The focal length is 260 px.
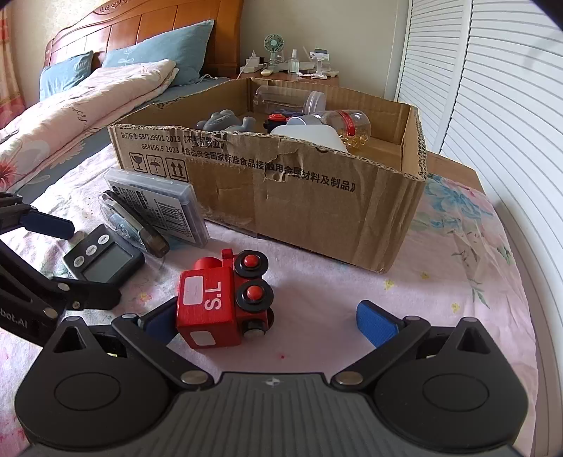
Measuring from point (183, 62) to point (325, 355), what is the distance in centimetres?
125.2

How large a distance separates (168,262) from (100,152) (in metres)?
0.285

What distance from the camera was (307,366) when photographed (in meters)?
0.127

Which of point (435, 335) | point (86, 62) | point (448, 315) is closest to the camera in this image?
point (435, 335)

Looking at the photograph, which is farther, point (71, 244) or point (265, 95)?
point (265, 95)

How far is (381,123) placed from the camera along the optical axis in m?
0.308

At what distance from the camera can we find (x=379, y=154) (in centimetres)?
27.8

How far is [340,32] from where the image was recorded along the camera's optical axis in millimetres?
1008

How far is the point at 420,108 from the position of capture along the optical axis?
0.808 meters

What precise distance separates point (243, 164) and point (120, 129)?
0.123 m

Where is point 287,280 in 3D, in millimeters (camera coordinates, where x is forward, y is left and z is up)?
(168, -9, -25)

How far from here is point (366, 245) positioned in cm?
15.3

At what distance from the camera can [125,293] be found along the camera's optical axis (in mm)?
156

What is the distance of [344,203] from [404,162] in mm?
142

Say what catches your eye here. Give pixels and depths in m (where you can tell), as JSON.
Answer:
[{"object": "red toy train", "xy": [225, 302], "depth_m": 0.125}, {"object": "clear plastic case", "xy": [158, 204]}, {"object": "correction tape dispenser", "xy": [135, 225], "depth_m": 0.164}, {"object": "clear jar", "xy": [289, 100]}, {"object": "white container", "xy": [310, 137]}, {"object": "cardboard box", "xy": [282, 190], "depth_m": 0.155}]

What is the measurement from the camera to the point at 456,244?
0.627ft

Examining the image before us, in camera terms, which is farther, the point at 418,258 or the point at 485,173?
the point at 485,173

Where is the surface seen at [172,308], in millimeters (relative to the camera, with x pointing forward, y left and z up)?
(123, 51, -34)
